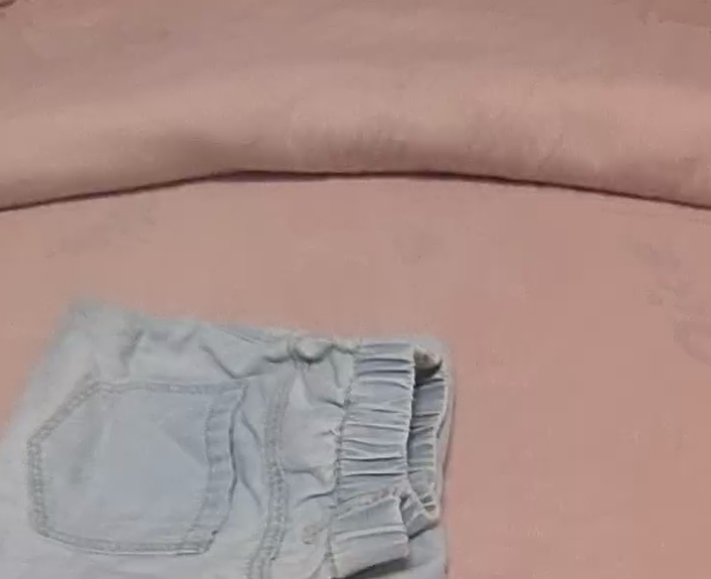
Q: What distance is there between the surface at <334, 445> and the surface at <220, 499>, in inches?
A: approximately 2.3 inches
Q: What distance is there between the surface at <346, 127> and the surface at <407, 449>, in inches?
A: approximately 11.6 inches
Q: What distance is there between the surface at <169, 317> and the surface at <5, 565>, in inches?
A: approximately 6.9 inches
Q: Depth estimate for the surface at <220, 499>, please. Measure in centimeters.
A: approximately 27.0 centimeters
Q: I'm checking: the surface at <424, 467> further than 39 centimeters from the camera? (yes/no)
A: no
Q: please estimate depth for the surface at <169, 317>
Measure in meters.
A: approximately 0.367 meters
